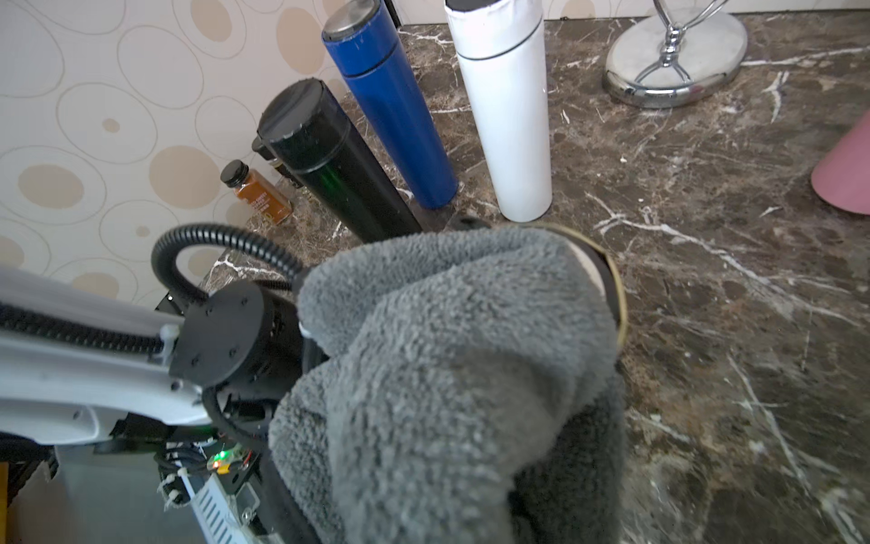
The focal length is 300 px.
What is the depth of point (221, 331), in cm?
16.7
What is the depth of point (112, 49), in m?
0.43
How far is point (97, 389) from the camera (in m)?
0.16
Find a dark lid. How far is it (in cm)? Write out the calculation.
Location: (303, 127)
Edge pixels: (273, 152), (335, 99)
Size in the image = √((335 − 273)² + (152 − 99)²) = 82 px
Physical size ≈ 5.8 cm
Distance = focal length × physical size / size in the image = 300 × 5.8 / 82 = 21.2 cm
